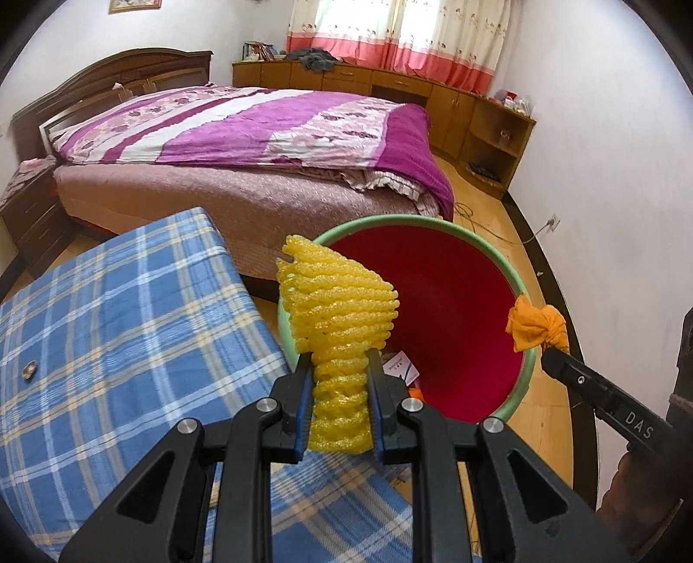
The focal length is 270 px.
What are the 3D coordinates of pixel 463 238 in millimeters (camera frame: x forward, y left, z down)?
(282, -138, -55)

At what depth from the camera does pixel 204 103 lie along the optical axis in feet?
4.08

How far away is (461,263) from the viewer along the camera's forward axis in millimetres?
295

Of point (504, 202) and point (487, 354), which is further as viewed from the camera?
point (504, 202)

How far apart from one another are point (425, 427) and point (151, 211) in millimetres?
936

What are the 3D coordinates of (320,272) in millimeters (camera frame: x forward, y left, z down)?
(100, 9, -5)

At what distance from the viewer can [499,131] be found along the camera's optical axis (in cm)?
177.5

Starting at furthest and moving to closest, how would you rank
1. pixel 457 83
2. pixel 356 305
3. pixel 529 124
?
pixel 457 83, pixel 529 124, pixel 356 305

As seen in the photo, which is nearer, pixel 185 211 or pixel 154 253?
pixel 154 253

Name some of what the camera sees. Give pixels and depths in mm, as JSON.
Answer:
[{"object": "red bin", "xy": [438, 303], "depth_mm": 342}]

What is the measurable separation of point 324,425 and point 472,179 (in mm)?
2442

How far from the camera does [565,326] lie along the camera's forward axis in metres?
0.15

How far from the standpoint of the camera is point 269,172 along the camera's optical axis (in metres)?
0.61

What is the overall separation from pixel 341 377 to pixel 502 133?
8.379ft

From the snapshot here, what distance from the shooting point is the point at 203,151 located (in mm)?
635

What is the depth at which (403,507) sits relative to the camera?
5.03 inches

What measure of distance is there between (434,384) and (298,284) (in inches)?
13.07

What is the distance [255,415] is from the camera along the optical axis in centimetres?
6.9
